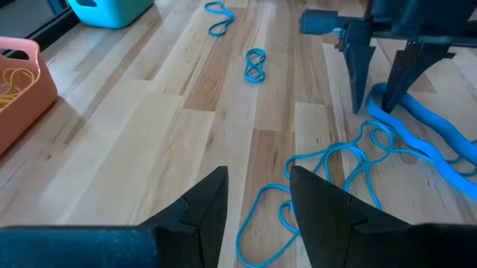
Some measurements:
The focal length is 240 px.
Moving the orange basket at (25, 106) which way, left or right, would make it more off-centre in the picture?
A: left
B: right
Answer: A: left
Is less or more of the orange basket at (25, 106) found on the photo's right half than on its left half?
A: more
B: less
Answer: B: less
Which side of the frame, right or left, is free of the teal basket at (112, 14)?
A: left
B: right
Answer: B: right
